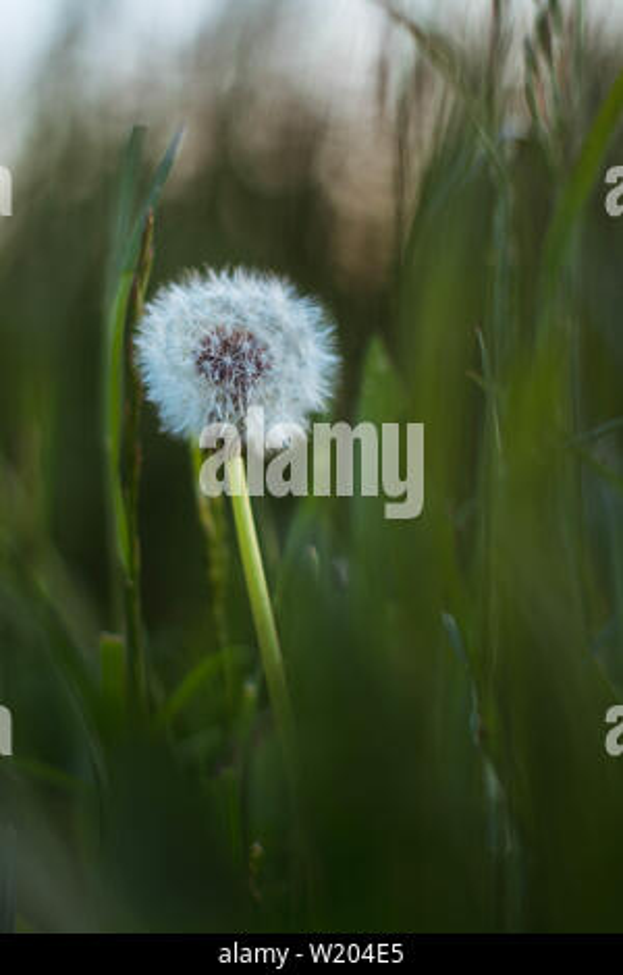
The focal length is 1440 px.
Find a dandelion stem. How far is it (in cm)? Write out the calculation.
Position in the image: (260, 604)
Edge pixels: (231, 459), (293, 778)
Span in pixels = sqrt((293 - 231)^2 + (778 - 459)^2) = 325 px
Real span: about 6.7 cm
Depth = focal length * real span / span in pixels = 1440 * 6.7 / 325 = 29.7 cm
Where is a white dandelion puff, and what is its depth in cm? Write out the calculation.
Position in the image: (235, 351)
Edge pixels: (136, 347), (335, 355)
Span in pixels = sqrt((335 - 136)^2 + (355 - 347)^2) = 199 px
Real span: about 4.7 cm
Depth = focal length * real span / span in pixels = 1440 * 4.7 / 199 = 34.0 cm
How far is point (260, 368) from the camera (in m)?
0.337
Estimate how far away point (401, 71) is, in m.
0.296
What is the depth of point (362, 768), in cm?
24.0
